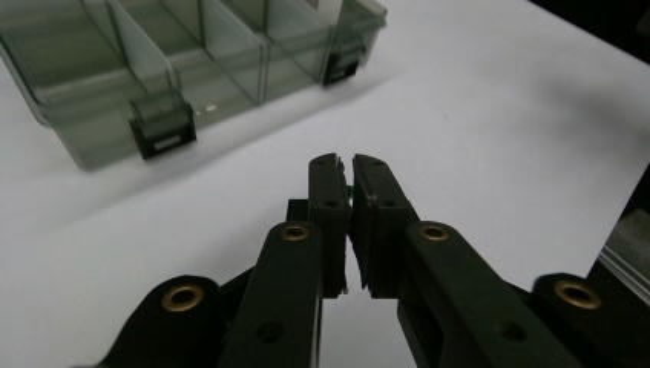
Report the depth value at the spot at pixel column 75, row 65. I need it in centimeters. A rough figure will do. roughly 17 cm
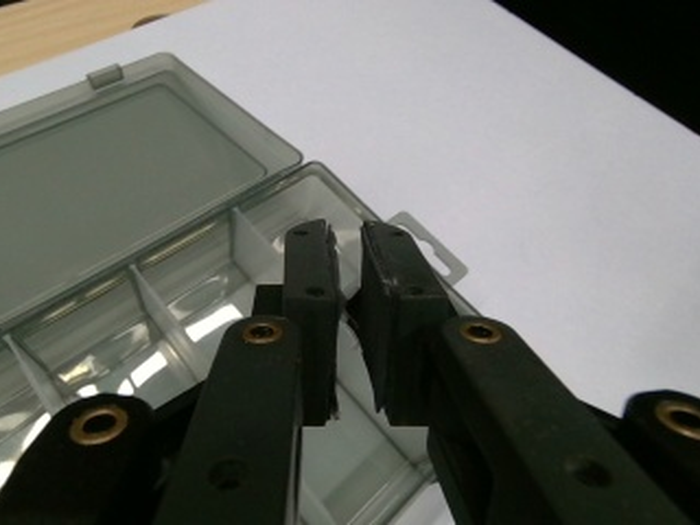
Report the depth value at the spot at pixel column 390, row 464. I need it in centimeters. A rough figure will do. roughly 20 cm
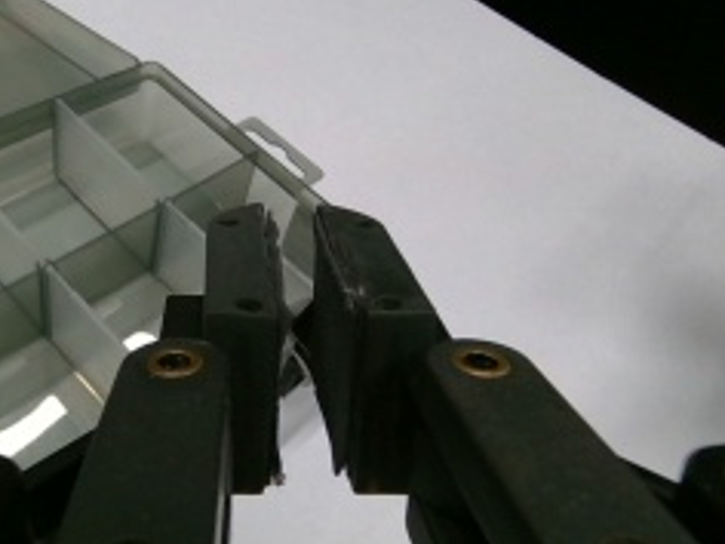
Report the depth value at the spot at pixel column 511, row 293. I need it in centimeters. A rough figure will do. roughly 31 cm
